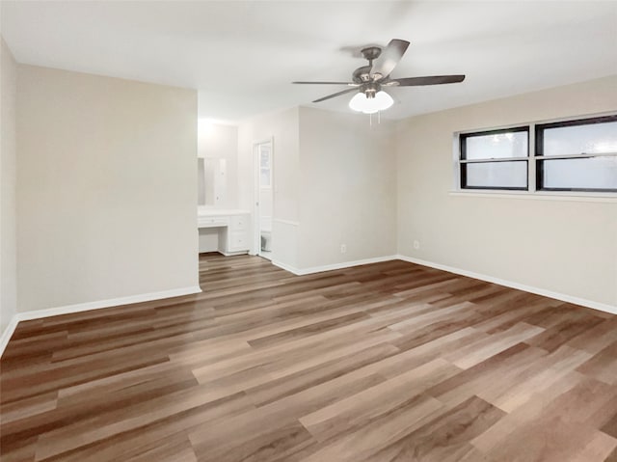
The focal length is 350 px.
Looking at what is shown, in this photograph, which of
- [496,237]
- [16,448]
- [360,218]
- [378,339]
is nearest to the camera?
[16,448]

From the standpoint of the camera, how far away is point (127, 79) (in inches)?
151

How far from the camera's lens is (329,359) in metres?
2.77

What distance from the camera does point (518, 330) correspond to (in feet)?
10.9

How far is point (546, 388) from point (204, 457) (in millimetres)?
2212

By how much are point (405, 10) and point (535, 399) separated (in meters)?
2.67

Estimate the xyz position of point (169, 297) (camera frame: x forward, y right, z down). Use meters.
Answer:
(4.25, -1.67, 0.80)

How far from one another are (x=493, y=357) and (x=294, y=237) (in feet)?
10.6

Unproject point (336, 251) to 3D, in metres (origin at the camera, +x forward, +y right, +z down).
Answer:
(5.71, 0.46, 0.33)

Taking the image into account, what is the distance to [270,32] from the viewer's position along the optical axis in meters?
2.70

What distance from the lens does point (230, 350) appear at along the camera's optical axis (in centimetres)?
292

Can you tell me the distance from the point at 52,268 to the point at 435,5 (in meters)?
4.12

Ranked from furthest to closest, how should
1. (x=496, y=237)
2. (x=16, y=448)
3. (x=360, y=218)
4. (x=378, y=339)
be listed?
(x=360, y=218), (x=496, y=237), (x=378, y=339), (x=16, y=448)

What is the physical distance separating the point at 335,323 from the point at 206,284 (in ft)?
7.08

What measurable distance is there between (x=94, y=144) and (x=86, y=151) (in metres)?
0.12

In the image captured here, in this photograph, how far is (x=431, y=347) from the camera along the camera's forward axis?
2.98 metres

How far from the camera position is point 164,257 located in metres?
4.23

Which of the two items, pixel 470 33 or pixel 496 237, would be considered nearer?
pixel 470 33

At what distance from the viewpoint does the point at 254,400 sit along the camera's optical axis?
2240mm

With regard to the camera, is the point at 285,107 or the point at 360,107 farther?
the point at 285,107

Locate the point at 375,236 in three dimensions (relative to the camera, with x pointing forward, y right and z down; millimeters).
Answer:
(6125, 1157, 100)

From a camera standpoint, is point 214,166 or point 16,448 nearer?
point 16,448

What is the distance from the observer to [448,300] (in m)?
4.18
